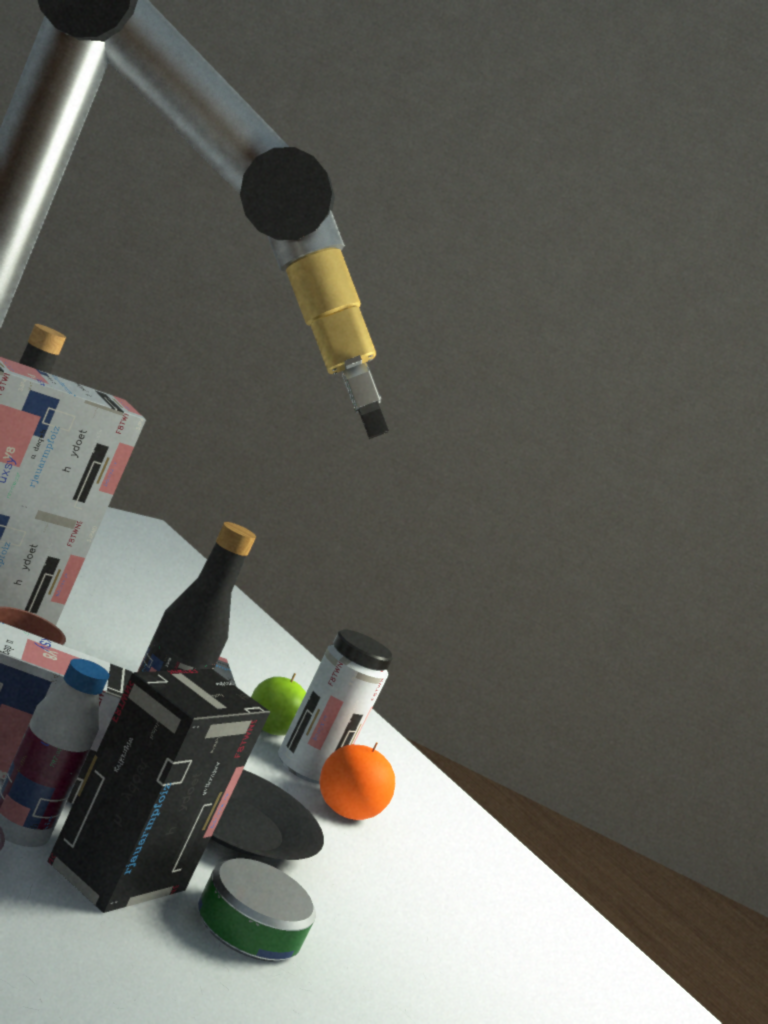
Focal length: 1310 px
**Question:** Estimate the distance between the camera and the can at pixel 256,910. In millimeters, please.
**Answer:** 946

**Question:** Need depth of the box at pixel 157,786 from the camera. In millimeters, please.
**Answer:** 903

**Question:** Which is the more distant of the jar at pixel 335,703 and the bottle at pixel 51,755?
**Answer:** jar

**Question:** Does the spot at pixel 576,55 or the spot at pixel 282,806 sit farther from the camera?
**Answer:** spot at pixel 576,55

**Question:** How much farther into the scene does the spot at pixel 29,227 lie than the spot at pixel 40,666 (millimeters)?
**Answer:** 316

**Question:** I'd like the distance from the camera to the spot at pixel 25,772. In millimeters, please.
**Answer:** 944

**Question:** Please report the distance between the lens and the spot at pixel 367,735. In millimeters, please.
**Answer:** 1502

